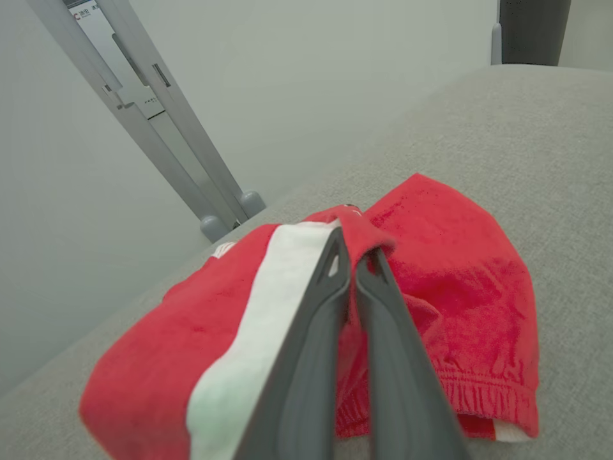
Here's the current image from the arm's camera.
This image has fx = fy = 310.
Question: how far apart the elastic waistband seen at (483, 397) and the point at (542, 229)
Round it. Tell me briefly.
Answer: About 16 cm apart.

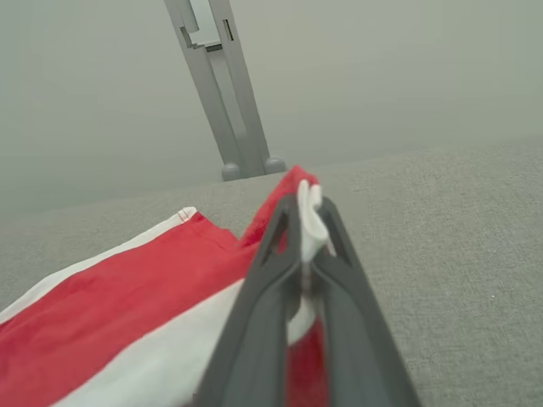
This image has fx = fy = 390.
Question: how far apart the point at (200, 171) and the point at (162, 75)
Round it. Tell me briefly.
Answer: About 20 cm apart.

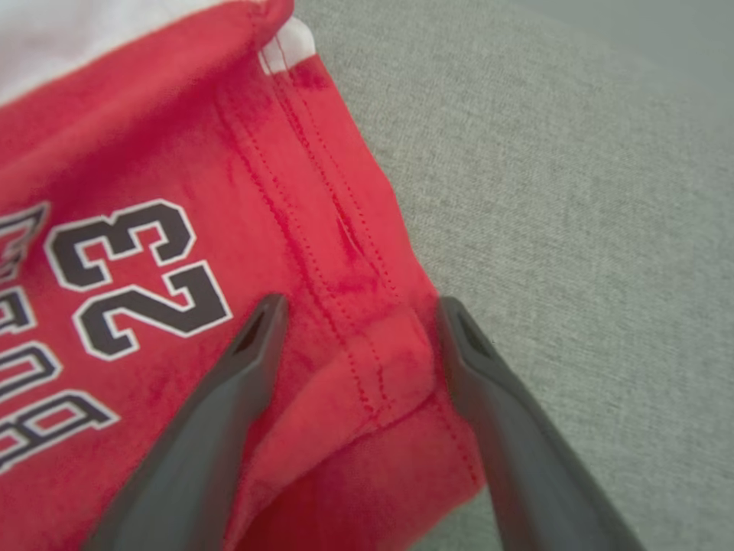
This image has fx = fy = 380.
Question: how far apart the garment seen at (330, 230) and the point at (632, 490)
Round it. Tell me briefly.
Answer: About 11 cm apart.

